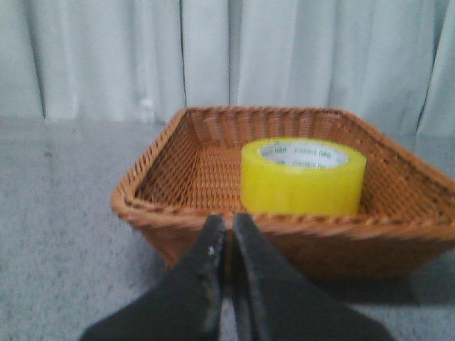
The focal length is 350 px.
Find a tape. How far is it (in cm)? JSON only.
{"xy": [293, 175], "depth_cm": 27.8}
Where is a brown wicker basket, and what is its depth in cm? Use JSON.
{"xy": [183, 180], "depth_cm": 36.1}
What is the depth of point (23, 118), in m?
0.68
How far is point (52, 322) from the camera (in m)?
0.21
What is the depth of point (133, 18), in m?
0.62
